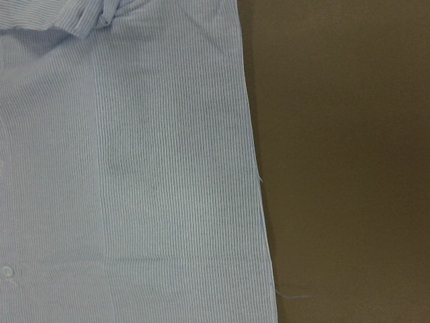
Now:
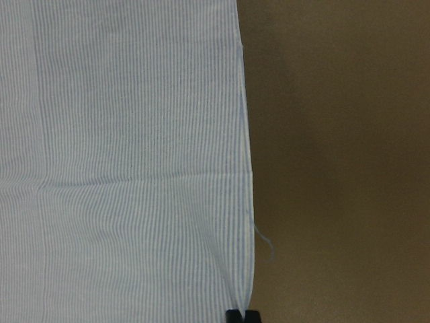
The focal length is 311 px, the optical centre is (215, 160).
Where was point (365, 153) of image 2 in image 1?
[376, 220]
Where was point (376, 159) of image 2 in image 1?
[385, 224]
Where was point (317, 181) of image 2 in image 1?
[336, 243]
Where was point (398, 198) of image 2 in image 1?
[407, 256]
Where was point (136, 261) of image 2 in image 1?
[192, 312]
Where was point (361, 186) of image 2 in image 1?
[374, 247]
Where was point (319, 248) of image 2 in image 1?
[341, 299]
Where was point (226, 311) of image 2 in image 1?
out of view
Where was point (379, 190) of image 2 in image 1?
[390, 250]
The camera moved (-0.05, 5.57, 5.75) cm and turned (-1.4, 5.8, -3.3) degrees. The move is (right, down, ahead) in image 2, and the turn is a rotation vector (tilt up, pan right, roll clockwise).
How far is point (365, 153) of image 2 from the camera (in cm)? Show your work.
Same point in image 1: (376, 220)
Lens distortion: small
Without the rotation = (376, 220) rotated by (1.4, -5.8, 3.3) degrees = (334, 217)
Disparity in y = 217 - 153 = 64 px
Pixels from centre = 217 - 160 = 57 px
Depth = (focal length * move down - pixels from centre * move ahead) / disparity = (311 * 5.57 - 57 * 5.75) / 64 = (1732.27 - 327.75) / 64 = 1404.52 / 64 = 21.9 cm
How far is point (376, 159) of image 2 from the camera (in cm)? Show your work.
Same point in image 1: (385, 224)
Lens distortion: small
Without the rotation = (385, 224) rotated by (1.4, -5.8, 3.3) degrees = (342, 222)
Disparity in y = 222 - 159 = 63 px
Pixels from centre = 222 - 160 = 62 px
Depth = (focal length * move down - pixels from centre * move ahead) / disparity = (311 * 5.57 - 62 * 5.75) / 63 = (1732.27 - 356.5) / 63 = 1375.77 / 63 = 21.8 cm
